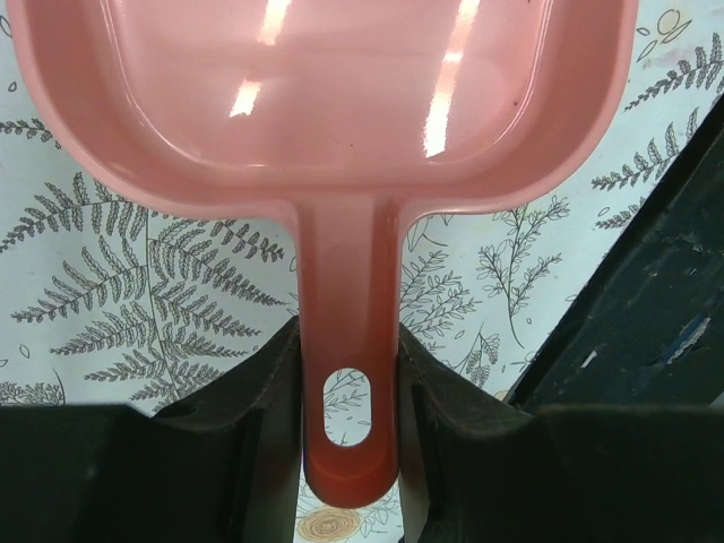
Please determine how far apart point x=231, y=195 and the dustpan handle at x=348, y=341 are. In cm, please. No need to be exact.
around 5 centimetres
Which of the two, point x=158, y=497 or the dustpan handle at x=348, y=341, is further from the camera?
the dustpan handle at x=348, y=341
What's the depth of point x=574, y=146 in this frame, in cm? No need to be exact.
around 11 centimetres
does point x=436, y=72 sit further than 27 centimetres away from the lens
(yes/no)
no
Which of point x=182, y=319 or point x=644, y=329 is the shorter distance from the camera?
point x=182, y=319
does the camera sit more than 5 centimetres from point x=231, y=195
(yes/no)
yes
